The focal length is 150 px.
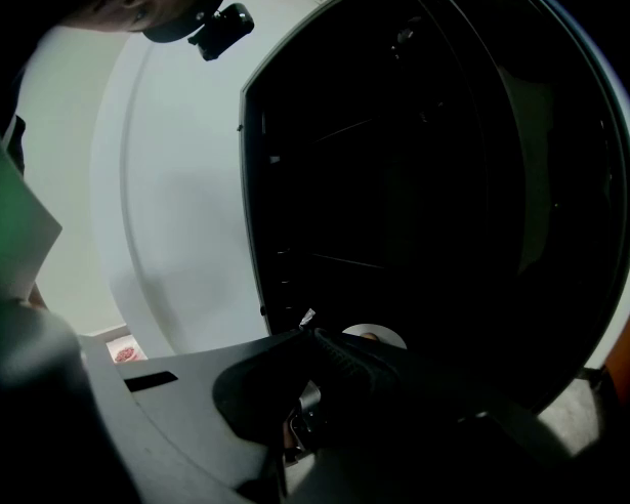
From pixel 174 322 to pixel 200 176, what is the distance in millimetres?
439

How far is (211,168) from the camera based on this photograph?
0.362 m

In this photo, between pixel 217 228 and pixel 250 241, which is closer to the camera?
pixel 250 241

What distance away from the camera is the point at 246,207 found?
0.917ft

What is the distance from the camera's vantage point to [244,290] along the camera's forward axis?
49.6 cm

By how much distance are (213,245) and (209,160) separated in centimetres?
25.0

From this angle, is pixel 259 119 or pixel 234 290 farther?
pixel 234 290

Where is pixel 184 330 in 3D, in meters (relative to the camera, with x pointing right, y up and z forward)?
(-0.411, -0.250, 0.372)

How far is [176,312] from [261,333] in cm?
32.8

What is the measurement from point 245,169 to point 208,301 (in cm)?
40.7

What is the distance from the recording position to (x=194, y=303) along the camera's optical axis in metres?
0.388

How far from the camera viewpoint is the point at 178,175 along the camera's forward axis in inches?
12.06

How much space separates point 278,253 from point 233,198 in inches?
9.99

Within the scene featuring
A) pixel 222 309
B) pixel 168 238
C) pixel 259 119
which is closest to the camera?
pixel 259 119

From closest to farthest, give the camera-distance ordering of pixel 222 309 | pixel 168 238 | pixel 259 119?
pixel 259 119
pixel 168 238
pixel 222 309

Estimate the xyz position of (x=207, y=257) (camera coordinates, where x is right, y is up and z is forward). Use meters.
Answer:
(-0.317, -0.017, 0.402)

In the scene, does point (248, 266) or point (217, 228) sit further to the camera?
point (248, 266)

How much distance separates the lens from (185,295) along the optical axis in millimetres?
369

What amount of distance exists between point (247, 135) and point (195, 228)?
0.289 m

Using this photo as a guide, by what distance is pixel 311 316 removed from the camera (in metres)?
0.428

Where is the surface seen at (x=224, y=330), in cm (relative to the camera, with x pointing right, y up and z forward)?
(-31.6, -27.7, 46.5)

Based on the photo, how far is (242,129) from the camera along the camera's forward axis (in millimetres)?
241

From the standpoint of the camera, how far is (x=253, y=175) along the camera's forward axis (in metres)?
0.266
